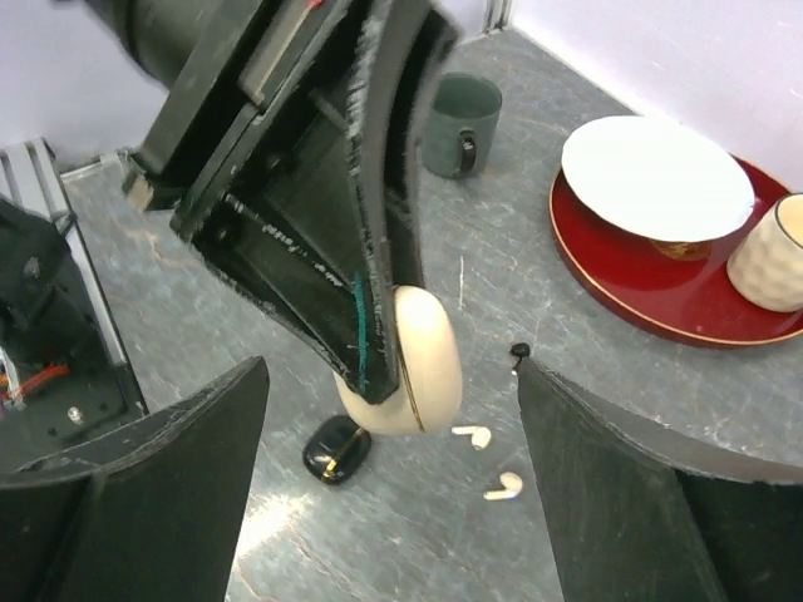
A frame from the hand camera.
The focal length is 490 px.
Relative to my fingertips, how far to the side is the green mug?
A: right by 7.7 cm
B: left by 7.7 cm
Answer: A
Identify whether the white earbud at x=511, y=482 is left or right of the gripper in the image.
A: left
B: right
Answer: B
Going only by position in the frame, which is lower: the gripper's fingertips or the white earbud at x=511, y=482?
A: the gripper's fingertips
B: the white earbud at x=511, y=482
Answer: B
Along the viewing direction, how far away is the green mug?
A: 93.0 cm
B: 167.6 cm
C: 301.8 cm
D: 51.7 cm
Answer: D
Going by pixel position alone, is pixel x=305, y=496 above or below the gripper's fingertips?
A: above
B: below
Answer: B
